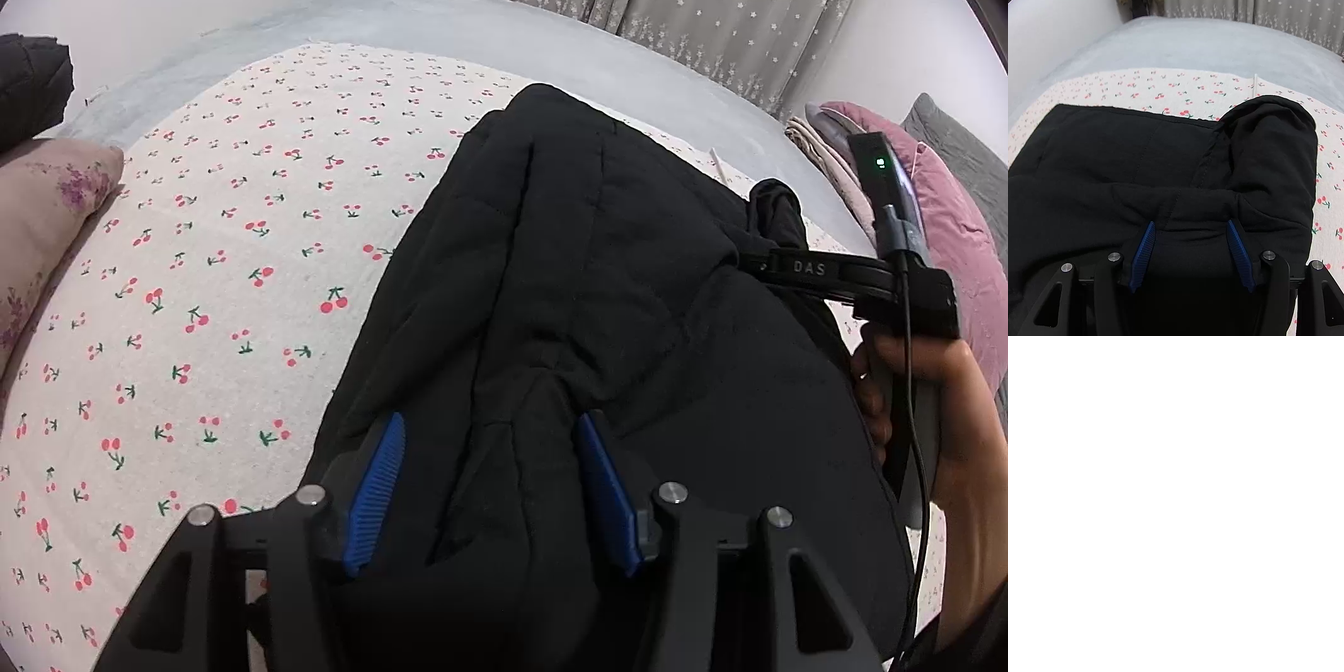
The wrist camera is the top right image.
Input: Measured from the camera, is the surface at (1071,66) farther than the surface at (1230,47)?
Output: yes
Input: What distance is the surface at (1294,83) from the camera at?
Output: about 20.1 cm
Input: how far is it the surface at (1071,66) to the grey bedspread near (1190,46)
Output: about 35.8 cm
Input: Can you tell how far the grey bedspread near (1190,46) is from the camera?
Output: about 30.4 cm
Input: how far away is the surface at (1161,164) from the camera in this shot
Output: about 13.7 cm
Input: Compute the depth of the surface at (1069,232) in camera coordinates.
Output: about 10.3 cm
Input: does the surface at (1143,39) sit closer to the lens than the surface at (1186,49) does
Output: no
